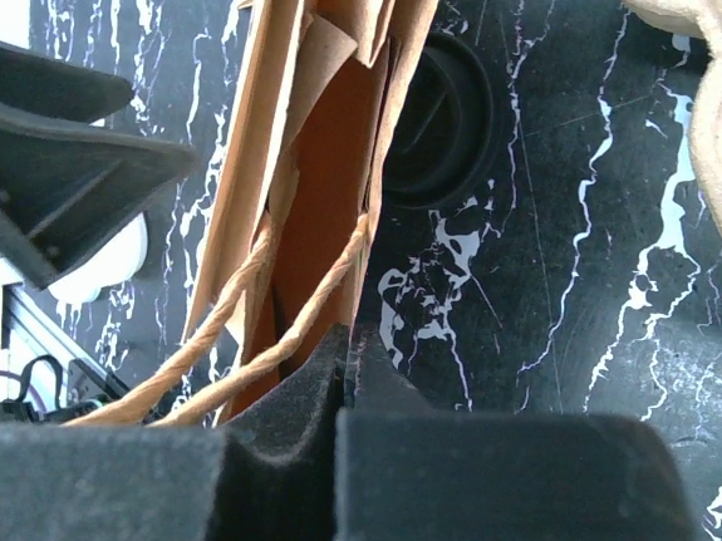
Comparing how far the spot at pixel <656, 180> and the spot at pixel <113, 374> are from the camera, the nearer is the spot at pixel <656, 180>.
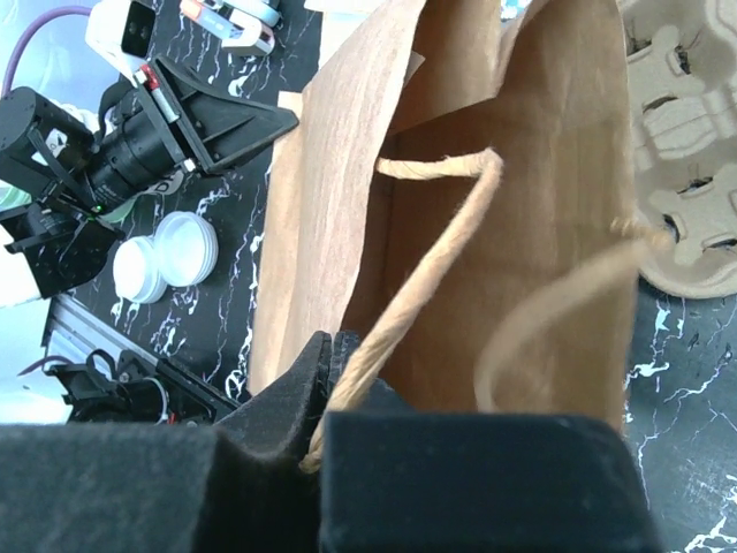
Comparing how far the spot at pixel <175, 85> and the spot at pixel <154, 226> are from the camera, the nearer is the spot at pixel <175, 85>.
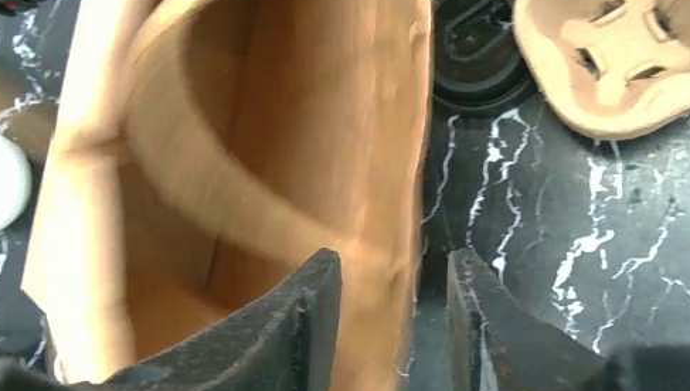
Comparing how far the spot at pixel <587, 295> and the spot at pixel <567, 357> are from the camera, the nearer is the spot at pixel <567, 357>.
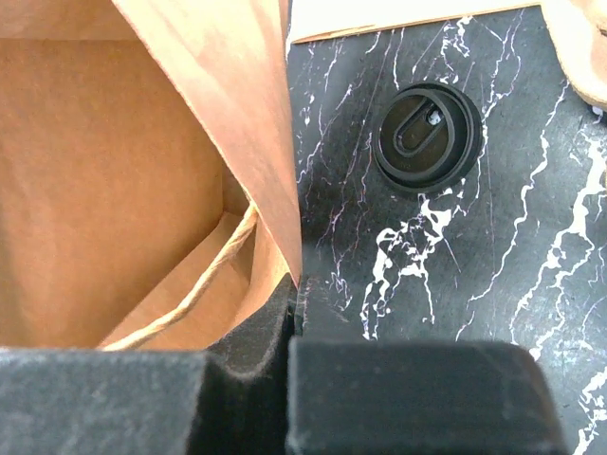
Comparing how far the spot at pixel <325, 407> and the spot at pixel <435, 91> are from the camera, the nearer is the spot at pixel <325, 407>.
